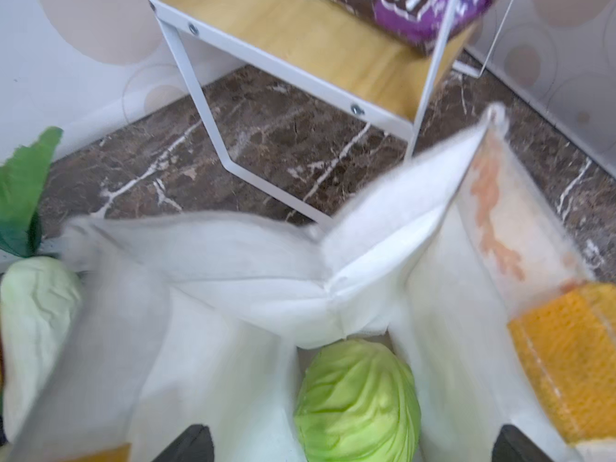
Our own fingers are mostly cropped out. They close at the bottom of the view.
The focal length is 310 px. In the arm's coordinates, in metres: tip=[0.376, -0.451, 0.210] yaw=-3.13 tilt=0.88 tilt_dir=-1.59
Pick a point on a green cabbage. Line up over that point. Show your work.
Green cabbage: pixel (358, 418)
Spot straight below the gripper: (343, 432)
Gap right in the picture ≈ 0.009 m
Gap up in the picture ≈ 0.007 m
Picture right, in the arm's axes = (cos(yaw), sin(yaw)) = (cos(-3.13), sin(-3.13)) = (-1.000, -0.012)
Picture up, in the arm's axes = (-sin(yaw), cos(yaw)) = (0.012, -1.000)
Move = gap right × picture right + gap up × picture up = 0.009 × (-1.000, -0.012) + 0.007 × (0.012, -1.000) = (-0.009, -0.007) m
Goal = tip + move = (0.376, -0.451) + (-0.009, -0.007) = (0.367, -0.458) m
Length of the move = √((-0.009)² + (-0.007)²) = 0.011 m
Lined up before the move (within 0.02 m)? 0.011 < 0.02, so yes
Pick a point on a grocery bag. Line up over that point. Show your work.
Grocery bag: pixel (247, 272)
Spot straight below the gripper: (343, 432)
Gap right in the picture ≈ -0.034 m
Gap up in the picture ≈ 0.050 m
Picture right, in the arm's axes = (cos(yaw), sin(yaw)) = (cos(-3.13), sin(-3.13)) = (-1.000, -0.012)
Picture up, in the arm's axes = (-sin(yaw), cos(yaw)) = (0.012, -1.000)
Move = gap right × picture right + gap up × picture up = -0.034 × (-1.000, -0.012) + 0.050 × (0.012, -1.000) = (0.035, -0.050) m
Goal = tip + move = (0.376, -0.451) + (0.035, -0.050) = (0.411, -0.501) m
Length of the move = √(0.035² + (-0.050)²) = 0.061 m
Lined up before the move (within 0.02 m)? 0.061 ≥ 0.02, so no
